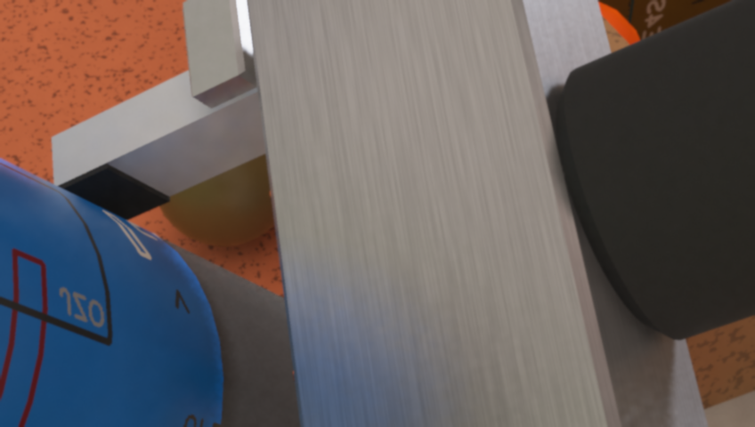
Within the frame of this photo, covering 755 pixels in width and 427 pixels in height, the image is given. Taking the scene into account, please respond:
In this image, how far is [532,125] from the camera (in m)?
0.231

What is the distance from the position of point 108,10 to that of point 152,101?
1.438ft

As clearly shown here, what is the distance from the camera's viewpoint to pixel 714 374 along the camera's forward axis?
52.6cm

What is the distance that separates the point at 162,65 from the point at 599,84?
0.480 meters

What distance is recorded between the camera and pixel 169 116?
29.2 centimetres

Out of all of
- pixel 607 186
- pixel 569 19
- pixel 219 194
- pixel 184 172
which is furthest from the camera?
pixel 219 194

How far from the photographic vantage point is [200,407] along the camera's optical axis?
268 mm

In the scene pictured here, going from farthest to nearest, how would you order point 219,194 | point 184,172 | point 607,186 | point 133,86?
point 133,86
point 219,194
point 184,172
point 607,186

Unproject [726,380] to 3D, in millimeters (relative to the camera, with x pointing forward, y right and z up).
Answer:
(533, 125, -60)

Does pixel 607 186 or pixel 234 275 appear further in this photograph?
pixel 234 275

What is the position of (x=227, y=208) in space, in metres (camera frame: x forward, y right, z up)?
(0.564, -0.057, 0.002)

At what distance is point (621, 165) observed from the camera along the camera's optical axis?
0.723ft

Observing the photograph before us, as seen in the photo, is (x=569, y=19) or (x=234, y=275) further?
(x=234, y=275)

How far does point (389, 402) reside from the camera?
0.228 metres

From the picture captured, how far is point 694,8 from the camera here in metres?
0.694

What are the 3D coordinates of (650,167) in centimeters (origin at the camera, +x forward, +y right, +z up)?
(21.8, 4.0, 0.7)

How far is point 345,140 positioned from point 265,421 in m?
0.065

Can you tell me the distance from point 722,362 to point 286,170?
30.8 cm

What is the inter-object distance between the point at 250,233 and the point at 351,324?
1.128 ft

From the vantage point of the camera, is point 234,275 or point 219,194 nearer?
point 234,275

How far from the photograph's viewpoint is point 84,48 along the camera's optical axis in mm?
696

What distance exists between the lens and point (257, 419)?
0.283m
